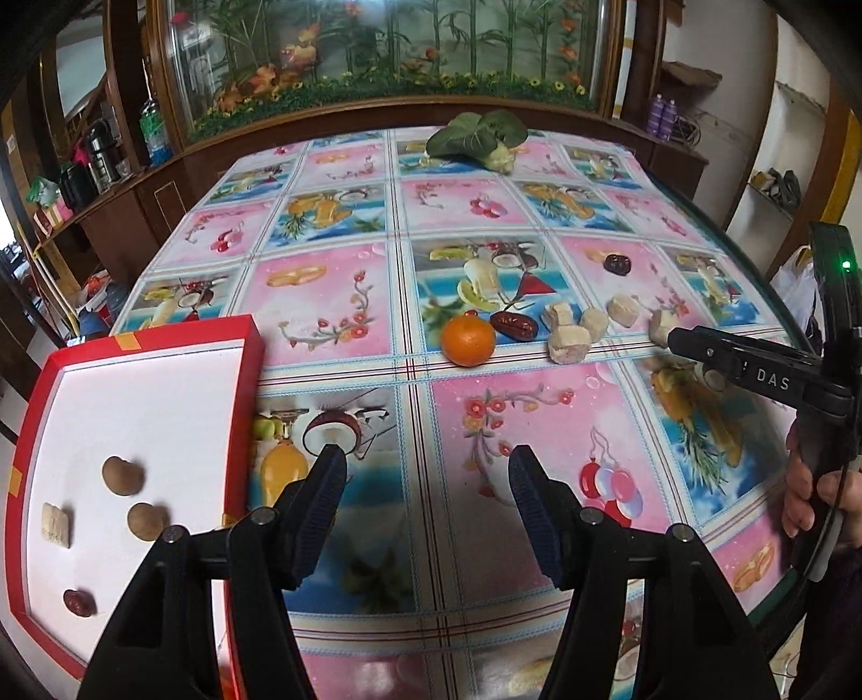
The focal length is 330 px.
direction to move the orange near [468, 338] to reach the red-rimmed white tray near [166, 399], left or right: left
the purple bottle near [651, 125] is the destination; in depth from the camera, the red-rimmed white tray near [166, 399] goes farther
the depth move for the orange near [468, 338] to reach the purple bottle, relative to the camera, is farther
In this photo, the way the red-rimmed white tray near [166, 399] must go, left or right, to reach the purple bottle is right.
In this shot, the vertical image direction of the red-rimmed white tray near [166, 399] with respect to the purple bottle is down.
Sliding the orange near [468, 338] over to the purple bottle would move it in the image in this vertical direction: up.
